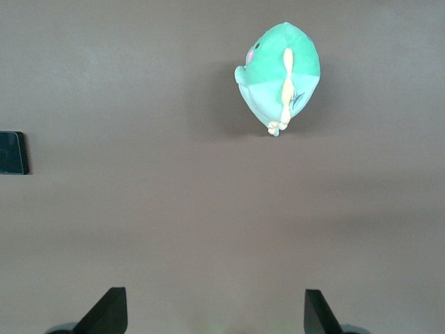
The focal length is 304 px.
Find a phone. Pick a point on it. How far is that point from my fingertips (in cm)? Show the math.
Where the fingertips would meet: pixel (218, 296), depth ≈ 16.4 cm
Phone: pixel (6, 153), depth ≈ 58.6 cm
Ahead = object depth − fingertip depth = 58.6 − 16.4 = 42.2 cm
Right of the fingertips ≈ -44.3 cm
Down from the fingertips ≈ -12.4 cm
Total distance = √(ahead² + right² + down²) = √(42.2² + (-44.3)² + (-12.4)²) = 62.4 cm
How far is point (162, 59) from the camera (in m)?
0.553
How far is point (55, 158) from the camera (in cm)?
60.1
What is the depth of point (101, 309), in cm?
12.6
